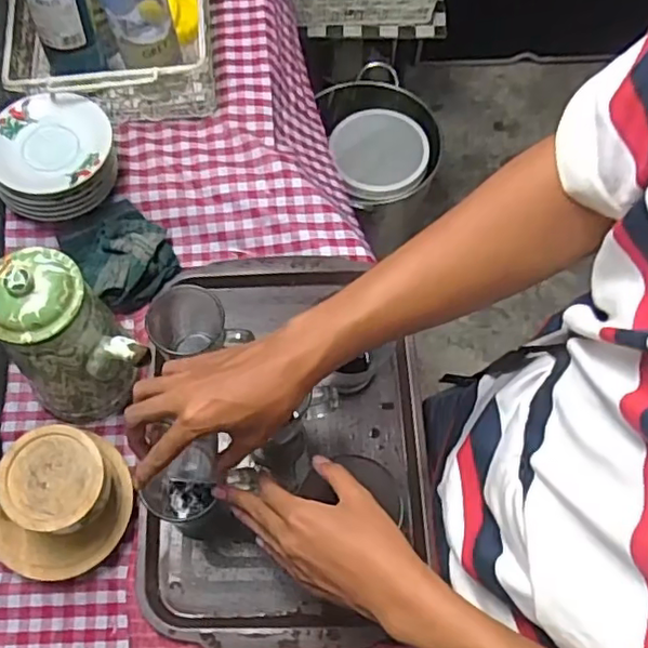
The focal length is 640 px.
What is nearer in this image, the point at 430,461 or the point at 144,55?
the point at 430,461

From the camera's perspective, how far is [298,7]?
4.505 ft

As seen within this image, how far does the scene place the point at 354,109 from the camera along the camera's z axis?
4.942ft

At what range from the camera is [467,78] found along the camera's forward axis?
198.7 centimetres

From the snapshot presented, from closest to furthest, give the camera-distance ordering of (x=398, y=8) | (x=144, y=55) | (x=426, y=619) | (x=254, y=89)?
(x=426, y=619), (x=144, y=55), (x=254, y=89), (x=398, y=8)

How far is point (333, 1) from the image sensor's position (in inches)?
54.17

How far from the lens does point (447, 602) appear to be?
0.393 metres

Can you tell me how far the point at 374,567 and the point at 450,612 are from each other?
0.182ft

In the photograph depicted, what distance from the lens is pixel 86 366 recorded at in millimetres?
609

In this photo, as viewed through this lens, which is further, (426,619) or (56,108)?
(56,108)

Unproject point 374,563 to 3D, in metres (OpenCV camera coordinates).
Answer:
(0.033, 0.161, 0.420)

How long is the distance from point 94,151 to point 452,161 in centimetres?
128.3

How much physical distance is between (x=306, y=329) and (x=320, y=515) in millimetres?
134

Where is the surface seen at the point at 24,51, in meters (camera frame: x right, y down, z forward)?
(-0.414, -0.373, 0.867)

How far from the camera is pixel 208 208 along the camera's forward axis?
0.804m

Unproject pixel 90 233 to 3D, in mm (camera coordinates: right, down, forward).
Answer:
(-293, -112, 776)

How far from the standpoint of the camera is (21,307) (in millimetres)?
534

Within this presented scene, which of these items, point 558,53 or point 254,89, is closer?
point 254,89

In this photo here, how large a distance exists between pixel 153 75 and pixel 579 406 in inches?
25.08

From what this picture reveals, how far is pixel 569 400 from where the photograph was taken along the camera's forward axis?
0.370 m

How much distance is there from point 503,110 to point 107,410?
1.528m

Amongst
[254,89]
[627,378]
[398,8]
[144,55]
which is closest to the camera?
[627,378]

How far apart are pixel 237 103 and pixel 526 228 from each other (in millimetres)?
569
